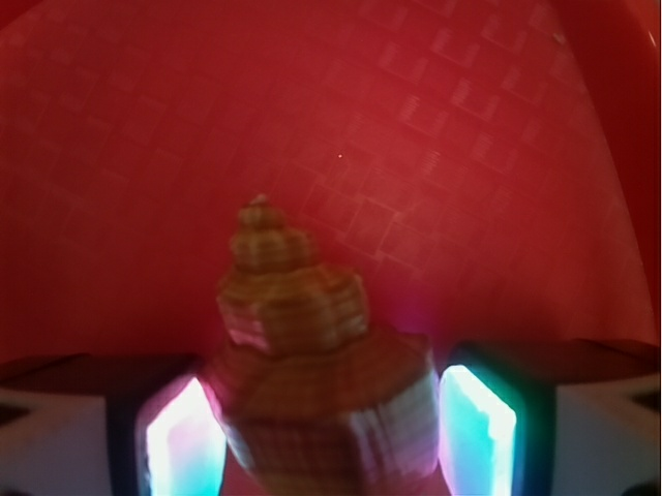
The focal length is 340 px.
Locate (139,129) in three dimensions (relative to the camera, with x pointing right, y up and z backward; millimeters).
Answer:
(-41, 29, -77)

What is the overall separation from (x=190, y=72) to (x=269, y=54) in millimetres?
19

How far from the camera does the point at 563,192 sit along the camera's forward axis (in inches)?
3.15

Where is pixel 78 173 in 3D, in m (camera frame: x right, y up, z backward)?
(-0.056, 0.019, -0.077)

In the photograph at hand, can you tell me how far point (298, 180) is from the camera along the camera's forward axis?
0.258 feet

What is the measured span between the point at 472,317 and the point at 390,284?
0.072 ft

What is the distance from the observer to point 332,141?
0.257ft

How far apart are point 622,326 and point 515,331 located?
3.1 centimetres

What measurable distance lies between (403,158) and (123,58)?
0.070 metres

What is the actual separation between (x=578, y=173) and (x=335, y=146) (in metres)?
0.061

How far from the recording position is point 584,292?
0.082m

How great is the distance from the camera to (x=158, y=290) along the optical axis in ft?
0.261

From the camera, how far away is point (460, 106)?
7.9 cm

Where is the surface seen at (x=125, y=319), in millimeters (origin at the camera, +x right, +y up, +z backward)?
(-45, -16, -80)

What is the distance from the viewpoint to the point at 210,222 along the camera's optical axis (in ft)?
0.258

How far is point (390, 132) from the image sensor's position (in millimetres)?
79

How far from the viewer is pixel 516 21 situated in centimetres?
7.7
